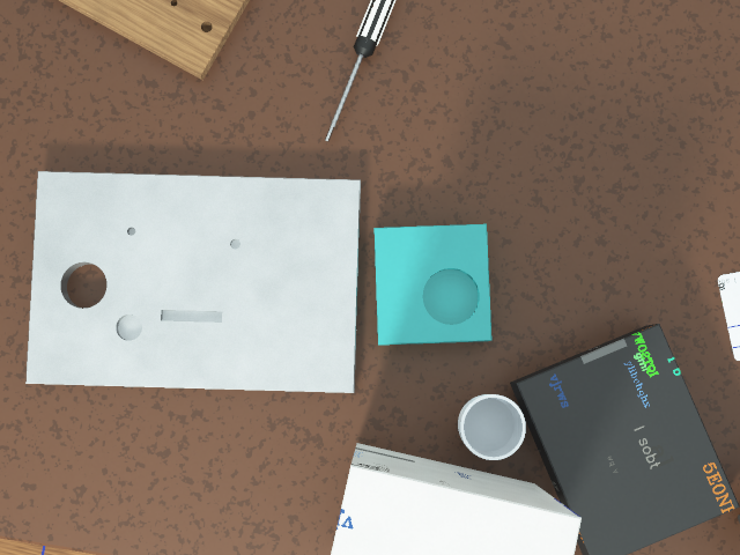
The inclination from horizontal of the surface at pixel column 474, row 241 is 0 degrees.
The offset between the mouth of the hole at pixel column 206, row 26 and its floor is 0.8 cm.
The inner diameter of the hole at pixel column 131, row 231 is 0.5 cm.
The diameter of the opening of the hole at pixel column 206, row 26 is 0.7 cm.
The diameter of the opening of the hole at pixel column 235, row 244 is 0.6 cm.
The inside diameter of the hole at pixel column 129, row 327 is 1.6 cm.
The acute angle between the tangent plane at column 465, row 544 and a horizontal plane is 0 degrees.
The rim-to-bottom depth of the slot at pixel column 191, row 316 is 0.4 cm.
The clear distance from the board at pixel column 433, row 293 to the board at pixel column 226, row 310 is 0.9 cm.
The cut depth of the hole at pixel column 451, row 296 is 0.7 cm.
